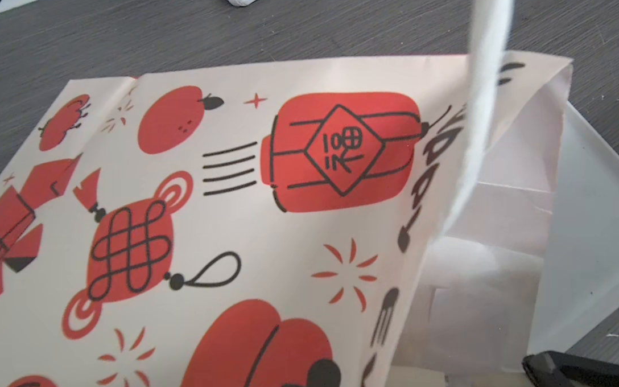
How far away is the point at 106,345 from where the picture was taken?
0.558ft

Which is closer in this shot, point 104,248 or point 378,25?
point 104,248

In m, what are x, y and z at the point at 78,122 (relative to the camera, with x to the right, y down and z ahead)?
(-0.158, -0.046, 0.289)

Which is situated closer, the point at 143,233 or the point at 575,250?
the point at 143,233

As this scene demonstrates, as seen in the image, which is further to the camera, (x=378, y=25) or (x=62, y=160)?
(x=378, y=25)

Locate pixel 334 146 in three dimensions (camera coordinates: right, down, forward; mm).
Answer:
(13, -19, 169)

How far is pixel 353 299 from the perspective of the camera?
0.14 m

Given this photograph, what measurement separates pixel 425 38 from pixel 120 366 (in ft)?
1.20

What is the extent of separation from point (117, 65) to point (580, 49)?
46.0 cm

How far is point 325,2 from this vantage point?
0.41m

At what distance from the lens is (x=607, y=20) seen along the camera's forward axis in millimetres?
389

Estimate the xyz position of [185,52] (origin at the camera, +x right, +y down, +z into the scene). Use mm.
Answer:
(-116, -126, 391)

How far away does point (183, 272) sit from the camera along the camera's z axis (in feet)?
0.56

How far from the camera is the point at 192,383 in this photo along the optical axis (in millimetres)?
147

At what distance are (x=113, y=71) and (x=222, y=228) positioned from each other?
0.28 meters

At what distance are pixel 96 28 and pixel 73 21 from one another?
24 millimetres

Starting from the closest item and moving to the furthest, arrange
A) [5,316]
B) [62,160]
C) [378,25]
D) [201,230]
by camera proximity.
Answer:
1. [201,230]
2. [5,316]
3. [62,160]
4. [378,25]

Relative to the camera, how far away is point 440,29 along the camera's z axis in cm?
39.1

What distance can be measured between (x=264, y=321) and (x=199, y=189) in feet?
0.24

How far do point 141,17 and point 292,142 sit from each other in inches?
12.42

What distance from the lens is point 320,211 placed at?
0.16m

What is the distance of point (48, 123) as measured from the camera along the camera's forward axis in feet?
1.03

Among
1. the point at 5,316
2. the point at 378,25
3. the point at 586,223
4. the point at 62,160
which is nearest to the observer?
the point at 5,316
